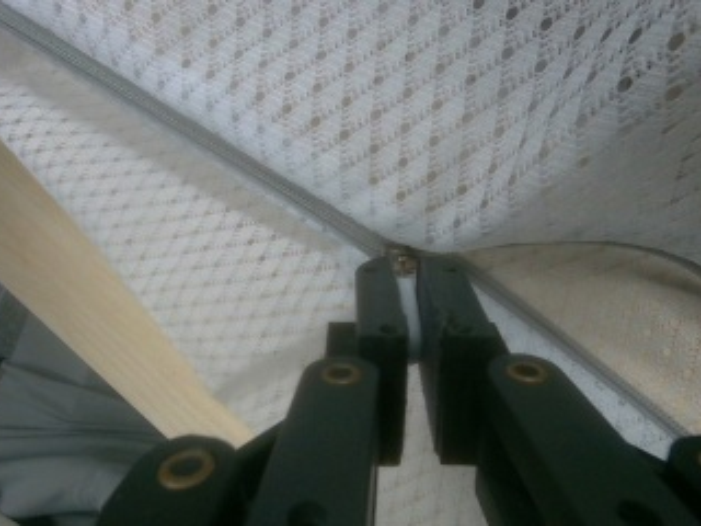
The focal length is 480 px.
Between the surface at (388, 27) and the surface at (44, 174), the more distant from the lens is the surface at (44, 174).
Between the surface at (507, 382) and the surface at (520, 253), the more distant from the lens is the surface at (520, 253).
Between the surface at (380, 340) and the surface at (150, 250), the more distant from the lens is the surface at (150, 250).
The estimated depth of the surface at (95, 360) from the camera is 207 mm.
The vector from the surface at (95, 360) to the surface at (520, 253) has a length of 180 mm.
